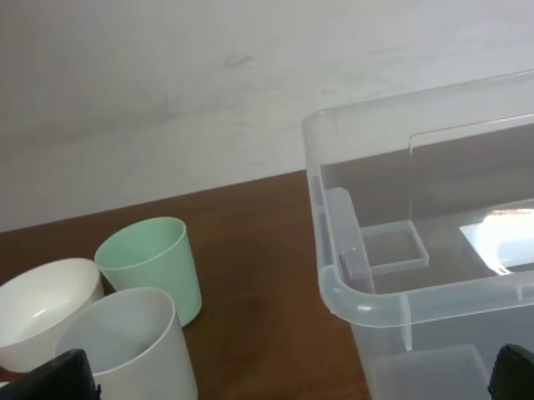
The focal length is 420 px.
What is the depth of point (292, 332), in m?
0.342
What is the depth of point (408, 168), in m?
0.402
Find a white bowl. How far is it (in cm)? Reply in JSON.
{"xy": [16, 323], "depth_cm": 39.7}
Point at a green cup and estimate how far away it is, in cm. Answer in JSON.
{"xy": [130, 253], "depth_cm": 37.1}
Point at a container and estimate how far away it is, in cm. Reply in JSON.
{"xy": [508, 187], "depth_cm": 41.9}
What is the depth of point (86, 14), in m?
0.510
